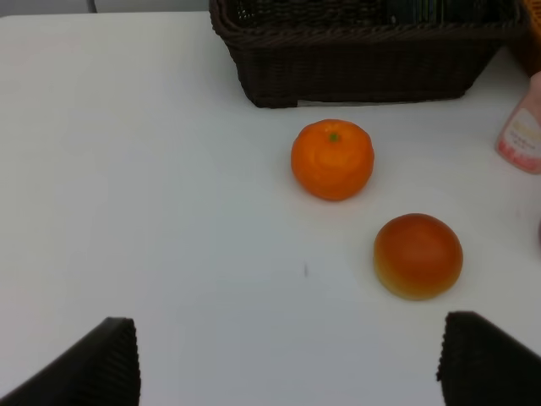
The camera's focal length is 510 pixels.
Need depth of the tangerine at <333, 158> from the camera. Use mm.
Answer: 412 mm
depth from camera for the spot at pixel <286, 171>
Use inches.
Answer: 17.9 in
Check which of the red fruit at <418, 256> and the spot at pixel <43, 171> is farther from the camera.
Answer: the spot at pixel <43, 171>
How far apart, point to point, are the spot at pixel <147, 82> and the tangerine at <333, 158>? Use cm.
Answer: 22.4 cm
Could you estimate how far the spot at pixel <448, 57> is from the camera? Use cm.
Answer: 45.4 cm
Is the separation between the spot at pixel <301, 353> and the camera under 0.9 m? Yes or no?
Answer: yes
